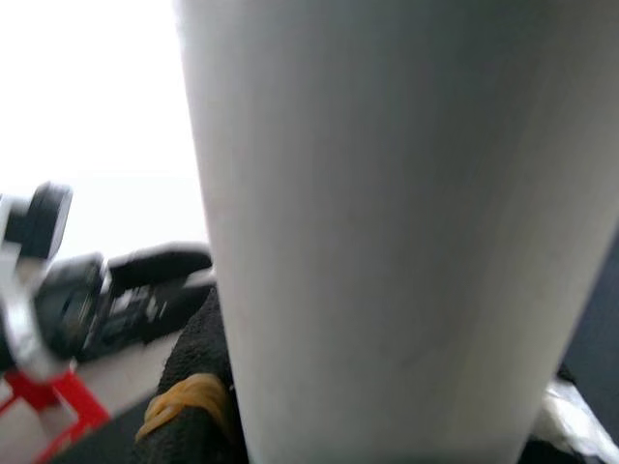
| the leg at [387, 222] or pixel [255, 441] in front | leg at [387, 222] |
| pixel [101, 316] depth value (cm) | 21.2 |
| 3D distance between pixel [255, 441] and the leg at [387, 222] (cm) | 4.5 |
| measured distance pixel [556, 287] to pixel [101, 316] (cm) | 22.2 |
